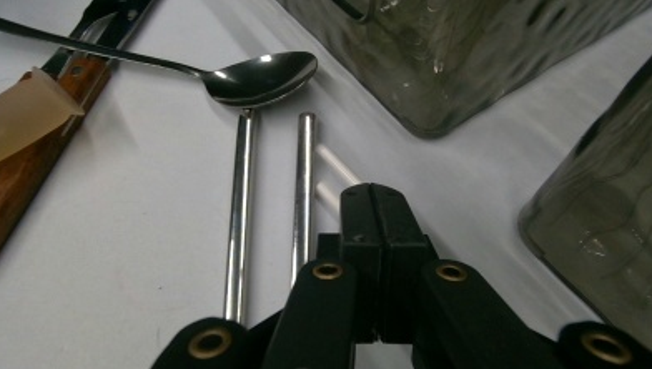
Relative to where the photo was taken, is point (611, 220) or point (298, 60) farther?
point (298, 60)

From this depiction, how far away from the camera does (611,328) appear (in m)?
0.054

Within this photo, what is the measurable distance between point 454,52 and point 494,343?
8.0 centimetres

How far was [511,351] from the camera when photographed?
0.162 feet

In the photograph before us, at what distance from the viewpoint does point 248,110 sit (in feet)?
0.472

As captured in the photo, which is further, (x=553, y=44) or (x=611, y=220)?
(x=553, y=44)

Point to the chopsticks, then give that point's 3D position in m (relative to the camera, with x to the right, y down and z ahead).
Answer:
[305, 196], at (-0.007, 0.004, 0.126)

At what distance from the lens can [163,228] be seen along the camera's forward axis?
0.126m

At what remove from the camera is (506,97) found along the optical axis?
0.472 feet

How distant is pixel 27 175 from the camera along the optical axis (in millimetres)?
133

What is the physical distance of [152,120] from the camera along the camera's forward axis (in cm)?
15.2

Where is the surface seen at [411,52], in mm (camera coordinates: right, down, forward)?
(26, -41, 111)

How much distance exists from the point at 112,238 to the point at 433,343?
113mm

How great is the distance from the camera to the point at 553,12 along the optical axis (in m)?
0.112

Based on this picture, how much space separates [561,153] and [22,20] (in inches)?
10.58

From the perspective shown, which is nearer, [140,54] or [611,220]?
[611,220]

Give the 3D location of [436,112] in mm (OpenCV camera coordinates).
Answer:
(38, -25, 124)
